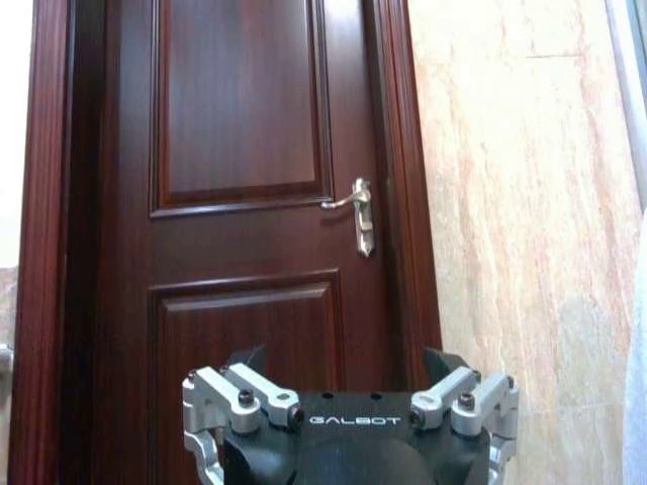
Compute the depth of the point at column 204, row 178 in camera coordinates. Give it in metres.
Estimated at 0.796 m.
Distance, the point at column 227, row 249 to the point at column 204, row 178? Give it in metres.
Just about 0.145 m.
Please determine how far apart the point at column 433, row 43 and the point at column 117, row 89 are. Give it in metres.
The distance is about 0.773 m.
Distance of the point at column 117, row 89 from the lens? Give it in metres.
It's about 0.812 m away.
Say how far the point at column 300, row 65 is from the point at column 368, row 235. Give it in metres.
0.379 m
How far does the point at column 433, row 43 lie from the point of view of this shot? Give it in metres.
Depth: 0.763 m.
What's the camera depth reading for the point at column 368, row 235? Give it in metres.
Looks like 0.784 m.
